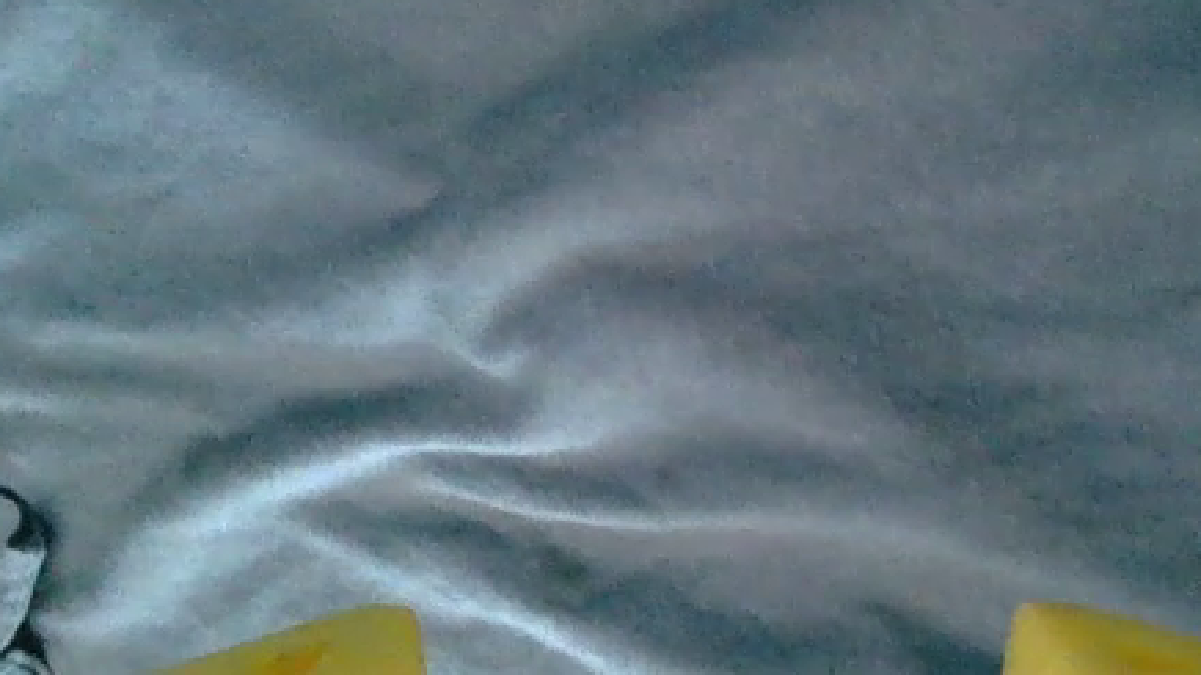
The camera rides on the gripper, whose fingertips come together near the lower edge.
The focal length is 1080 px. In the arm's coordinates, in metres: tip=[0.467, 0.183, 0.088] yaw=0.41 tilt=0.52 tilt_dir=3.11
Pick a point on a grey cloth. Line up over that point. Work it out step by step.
Grey cloth: pixel (706, 260)
Going straight down, the gripper lands at: (941, 383)
Gap right in the image ~ -0.037 m
Gap up in the image ~ 0.014 m
Image right, in the arm's axes = (cos(yaw), sin(yaw)) = (cos(0.41), sin(0.41)) = (0.917, 0.399)
Image up, in the arm's axes = (-sin(yaw), cos(yaw)) = (-0.399, 0.917)
Move = gap right * image right + gap up * image up = -0.037 * (0.917, 0.399) + 0.014 * (-0.399, 0.917) = (-0.040, -0.002) m
New position = tip + move = (0.467, 0.183) + (-0.040, -0.002) = (0.427, 0.181) m
Distance to move = sqrt((-0.040)**2 + (-0.002)**2) = 0.040 m
Lined up before the move (within 0.02 m)? 0.040 >= 0.02, so no
